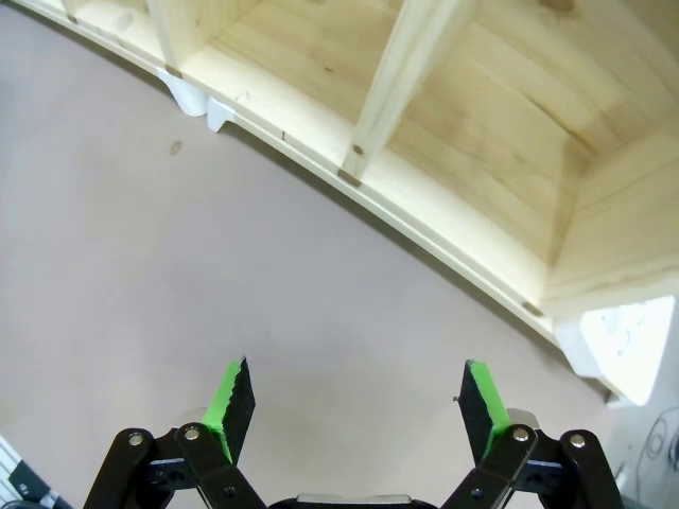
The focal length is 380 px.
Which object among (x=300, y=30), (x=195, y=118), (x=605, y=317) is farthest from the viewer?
(x=195, y=118)

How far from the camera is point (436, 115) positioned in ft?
1.04

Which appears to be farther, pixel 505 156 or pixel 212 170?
pixel 212 170

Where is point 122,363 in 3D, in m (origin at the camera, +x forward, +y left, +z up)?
(0.297, 0.193, -0.089)

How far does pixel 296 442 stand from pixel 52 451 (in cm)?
24.3

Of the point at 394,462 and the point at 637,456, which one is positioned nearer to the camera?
the point at 394,462

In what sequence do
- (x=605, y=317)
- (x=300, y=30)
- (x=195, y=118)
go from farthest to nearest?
(x=195, y=118)
(x=300, y=30)
(x=605, y=317)

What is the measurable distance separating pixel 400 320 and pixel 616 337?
20.5 cm

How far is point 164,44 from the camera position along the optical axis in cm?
26.2

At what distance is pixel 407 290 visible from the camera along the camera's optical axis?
0.35 meters

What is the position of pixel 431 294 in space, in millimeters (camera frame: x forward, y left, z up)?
(357, -86, -29)

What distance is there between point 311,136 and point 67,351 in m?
0.29

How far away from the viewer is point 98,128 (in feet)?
1.10

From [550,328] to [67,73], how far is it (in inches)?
23.51

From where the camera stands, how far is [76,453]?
0.27m

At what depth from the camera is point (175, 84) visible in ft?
1.04

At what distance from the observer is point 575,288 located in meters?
0.26

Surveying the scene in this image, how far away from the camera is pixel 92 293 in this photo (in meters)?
0.30

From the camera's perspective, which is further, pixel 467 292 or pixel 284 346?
pixel 467 292

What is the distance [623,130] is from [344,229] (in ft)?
0.94

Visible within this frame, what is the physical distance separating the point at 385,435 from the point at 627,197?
28.9cm

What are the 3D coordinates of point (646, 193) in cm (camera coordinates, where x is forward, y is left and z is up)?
(22.0, -22.8, 5.2)

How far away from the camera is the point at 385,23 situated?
32.9 centimetres
